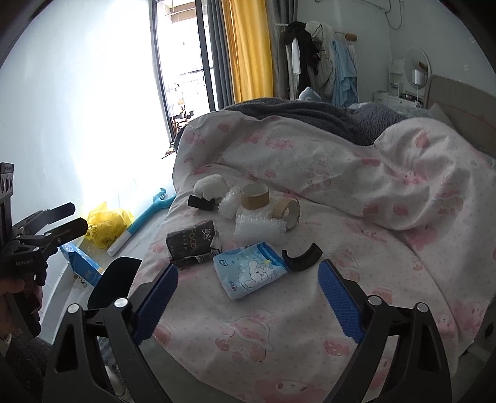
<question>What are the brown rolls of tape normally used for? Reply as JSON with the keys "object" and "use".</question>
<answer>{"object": "rolls of tape", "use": "sticking things together or sealing packages"}</answer>
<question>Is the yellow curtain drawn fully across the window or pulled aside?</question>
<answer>The yellow curtain is pulled aside, leaving part of the window uncovered.</answer>
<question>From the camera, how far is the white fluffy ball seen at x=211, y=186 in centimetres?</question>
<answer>31.6 cm</answer>
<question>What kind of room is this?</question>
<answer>A bedroom</answer>
